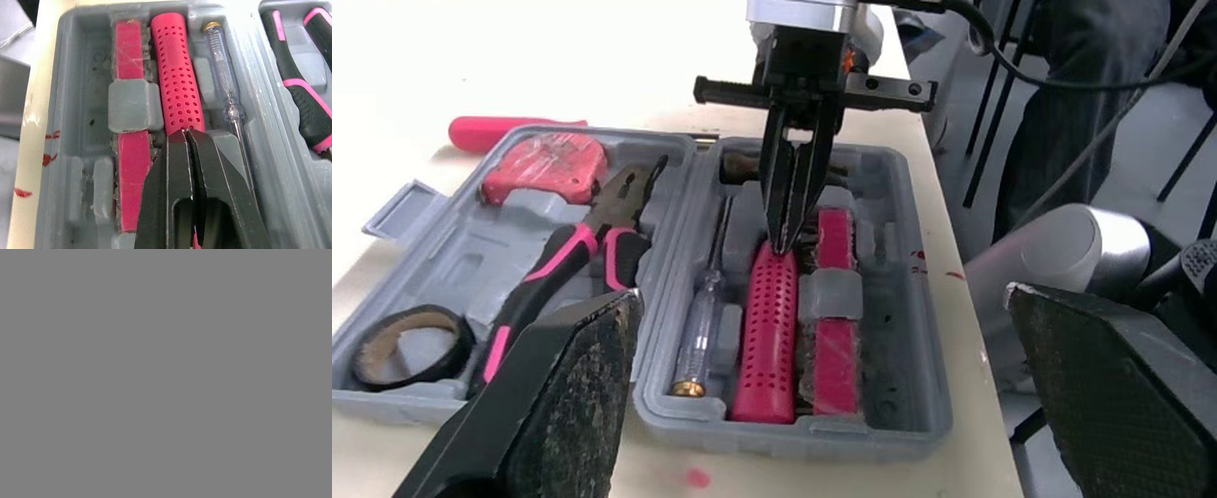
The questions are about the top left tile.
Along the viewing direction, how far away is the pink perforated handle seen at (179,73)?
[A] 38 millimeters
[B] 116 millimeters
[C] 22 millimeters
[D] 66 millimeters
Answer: B
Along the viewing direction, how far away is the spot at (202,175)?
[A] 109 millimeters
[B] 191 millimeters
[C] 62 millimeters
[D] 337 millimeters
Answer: C
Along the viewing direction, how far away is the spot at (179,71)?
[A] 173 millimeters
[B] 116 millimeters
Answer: B
